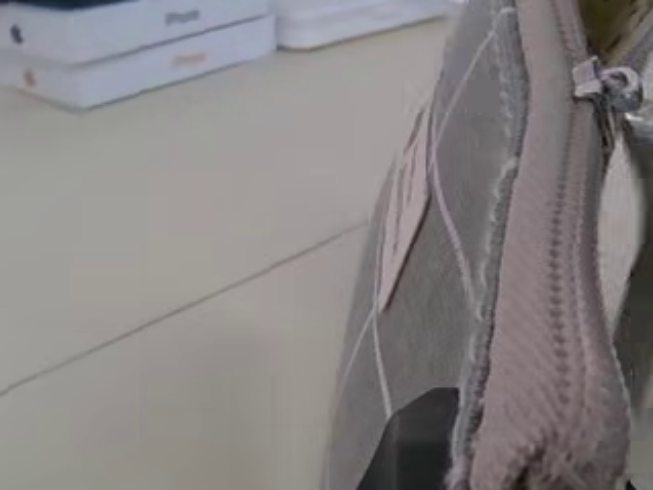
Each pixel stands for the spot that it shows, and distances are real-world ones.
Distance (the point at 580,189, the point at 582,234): 0.3 in
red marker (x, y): Not in frame
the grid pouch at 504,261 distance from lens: 3.0 in
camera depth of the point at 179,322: 11.5 in
